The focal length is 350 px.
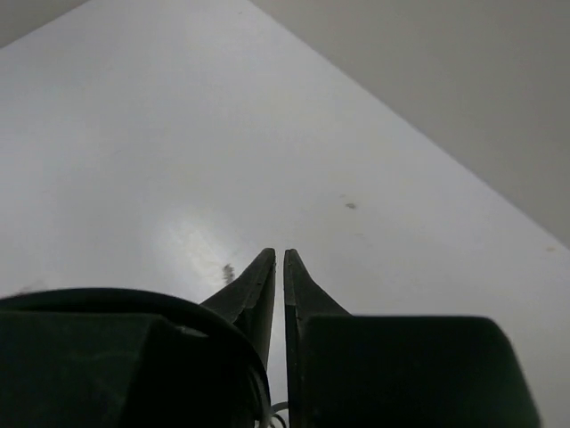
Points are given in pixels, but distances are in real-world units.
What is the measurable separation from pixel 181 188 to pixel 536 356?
44.4 cm

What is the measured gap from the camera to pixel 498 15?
0.944ft

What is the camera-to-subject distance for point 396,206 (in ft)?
1.41

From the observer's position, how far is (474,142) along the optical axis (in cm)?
39.6

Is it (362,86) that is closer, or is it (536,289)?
(536,289)

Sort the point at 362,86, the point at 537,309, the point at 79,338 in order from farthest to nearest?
the point at 362,86 → the point at 537,309 → the point at 79,338

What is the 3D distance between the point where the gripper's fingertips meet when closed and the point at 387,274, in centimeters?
27.8

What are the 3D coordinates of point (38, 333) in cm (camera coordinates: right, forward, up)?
(-2.4, 3.2, -1.2)

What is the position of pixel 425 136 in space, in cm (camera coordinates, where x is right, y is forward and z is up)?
(17.3, 45.5, 9.7)

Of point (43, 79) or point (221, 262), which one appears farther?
point (43, 79)

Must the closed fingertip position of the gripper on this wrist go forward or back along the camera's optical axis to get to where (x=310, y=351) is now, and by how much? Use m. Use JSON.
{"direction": "back", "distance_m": 0.118}

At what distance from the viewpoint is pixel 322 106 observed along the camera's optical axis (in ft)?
1.61

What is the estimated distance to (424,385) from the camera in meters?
0.03

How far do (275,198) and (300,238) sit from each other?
0.201ft

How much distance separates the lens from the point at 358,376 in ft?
0.10

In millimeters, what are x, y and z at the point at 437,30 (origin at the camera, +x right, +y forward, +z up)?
(142, 339, 177)

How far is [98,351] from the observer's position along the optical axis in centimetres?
3.1

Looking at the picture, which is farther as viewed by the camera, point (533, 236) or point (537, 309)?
point (533, 236)

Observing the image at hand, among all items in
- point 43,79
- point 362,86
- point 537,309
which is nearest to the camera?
point 537,309

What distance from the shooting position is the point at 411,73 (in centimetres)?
39.9

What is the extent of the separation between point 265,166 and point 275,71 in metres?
0.16

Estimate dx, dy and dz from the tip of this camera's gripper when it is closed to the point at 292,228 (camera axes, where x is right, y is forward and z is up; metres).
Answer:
(0.005, 0.272, -0.002)

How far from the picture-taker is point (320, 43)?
498 millimetres

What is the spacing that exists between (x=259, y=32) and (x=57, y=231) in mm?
410

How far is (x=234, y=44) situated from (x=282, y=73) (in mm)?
99

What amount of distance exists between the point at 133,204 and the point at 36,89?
26.2 cm

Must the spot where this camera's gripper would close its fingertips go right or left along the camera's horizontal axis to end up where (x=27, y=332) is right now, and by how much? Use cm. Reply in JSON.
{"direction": "left", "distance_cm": 1.9}
